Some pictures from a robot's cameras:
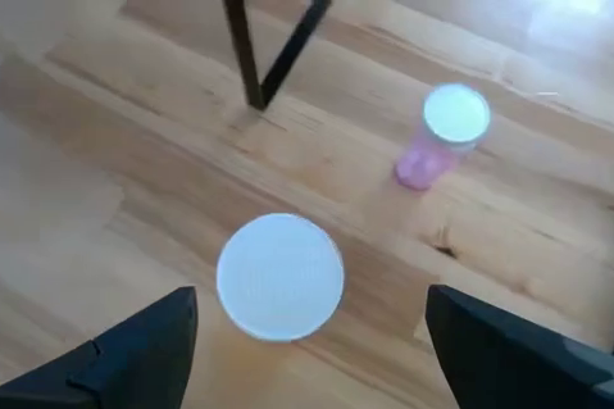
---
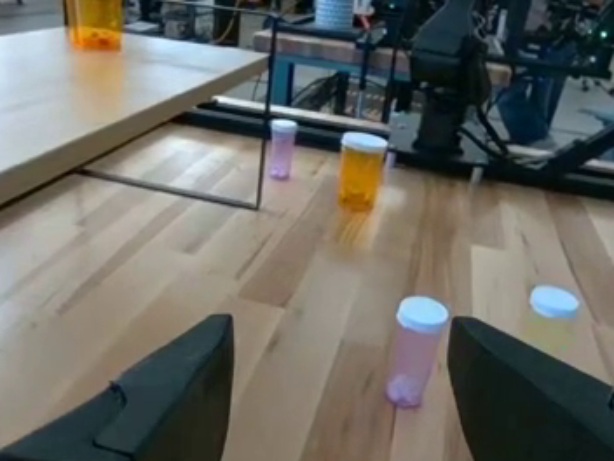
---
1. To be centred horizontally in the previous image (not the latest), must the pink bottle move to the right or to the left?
left
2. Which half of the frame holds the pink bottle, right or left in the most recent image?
right
